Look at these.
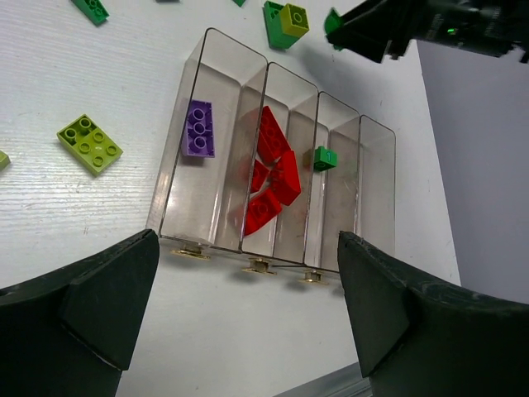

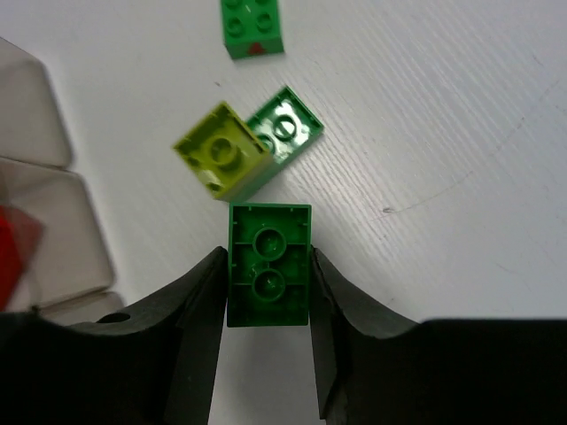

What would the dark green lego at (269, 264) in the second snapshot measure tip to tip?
Around 45 millimetres, longest side.
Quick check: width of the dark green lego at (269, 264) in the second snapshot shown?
About 31 millimetres.
